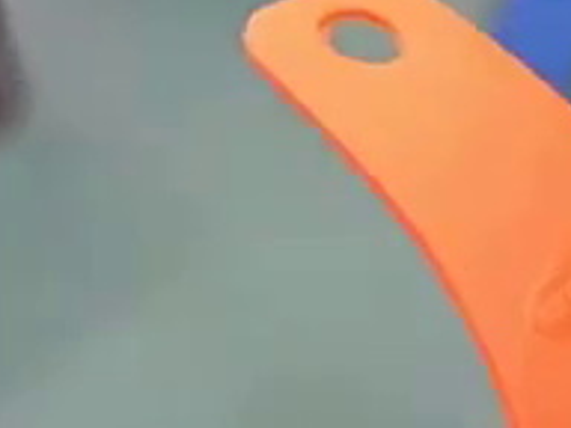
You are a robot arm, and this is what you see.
* **camera depth of the spot at pixel x=239, y=373:** 11.5 inches
* **viewer distance to the spot at pixel x=346, y=176:** 12.9 inches
* **estimated 3D distance, the spot at pixel x=441, y=328 to the spot at pixel x=346, y=176:** 2.5 inches
* **est. distance the spot at pixel x=316, y=375 to the spot at pixel x=239, y=373:** 0.9 inches
